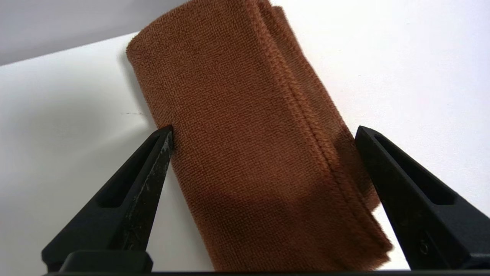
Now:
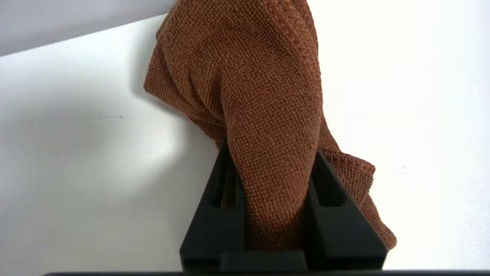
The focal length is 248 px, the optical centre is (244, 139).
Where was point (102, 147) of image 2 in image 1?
[130, 142]
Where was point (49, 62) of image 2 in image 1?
[86, 66]
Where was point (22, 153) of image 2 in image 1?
[62, 144]
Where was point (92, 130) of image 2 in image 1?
[122, 126]
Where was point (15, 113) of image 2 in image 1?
[57, 110]
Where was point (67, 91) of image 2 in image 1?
[101, 91]
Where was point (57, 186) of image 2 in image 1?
[91, 175]
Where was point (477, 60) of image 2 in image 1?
[469, 75]
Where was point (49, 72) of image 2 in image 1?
[86, 75]
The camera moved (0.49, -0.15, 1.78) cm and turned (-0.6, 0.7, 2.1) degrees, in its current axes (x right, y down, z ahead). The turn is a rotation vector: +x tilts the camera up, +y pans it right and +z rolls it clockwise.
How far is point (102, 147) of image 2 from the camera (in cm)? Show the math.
In image 1: (130, 142)
Lens distortion: small
With the camera's turn undone = (130, 142) rotated by (0.6, -0.7, -2.1) degrees = (126, 144)
Parallax in x = 126 - 102 = 24 px
Pixels from centre = 126 - 244 = -118 px
Depth = (focal length * move right - pixels from centre * move ahead) / parallax = (248 * 0.49 - (-118) * 1.78) / 24 = (121.52 - (-210.04)) / 24 = 331.56 / 24 = 13.8 cm
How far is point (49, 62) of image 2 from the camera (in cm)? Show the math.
In image 1: (86, 66)
Lens distortion: small
With the camera's turn undone = (86, 66) rotated by (0.6, -0.7, -2.1) degrees = (79, 69)
Parallax in x = 79 - 49 = 30 px
Pixels from centre = 79 - 244 = -165 px
Depth = (focal length * move right - pixels from centre * move ahead) / parallax = (248 * 0.49 - (-165) * 1.78) / 30 = (121.52 - (-293.7)) / 30 = 415.22 / 30 = 13.8 cm
